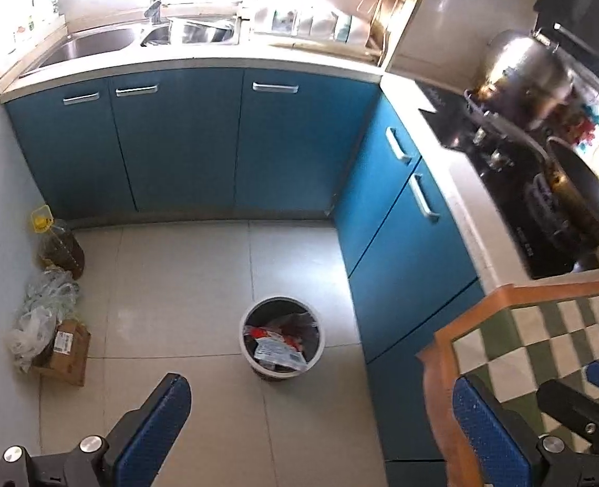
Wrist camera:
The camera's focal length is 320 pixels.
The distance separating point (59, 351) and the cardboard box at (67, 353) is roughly 3.0 centimeters.
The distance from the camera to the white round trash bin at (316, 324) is 91.8 centimeters.
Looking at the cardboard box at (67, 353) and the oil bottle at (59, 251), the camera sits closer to the cardboard box.
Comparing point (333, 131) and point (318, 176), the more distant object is point (318, 176).
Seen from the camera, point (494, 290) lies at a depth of 46.4 centimeters.
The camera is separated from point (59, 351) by 79.4 centimeters.
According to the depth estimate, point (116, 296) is 110.7 centimeters from the camera.
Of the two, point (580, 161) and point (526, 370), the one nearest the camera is point (526, 370).
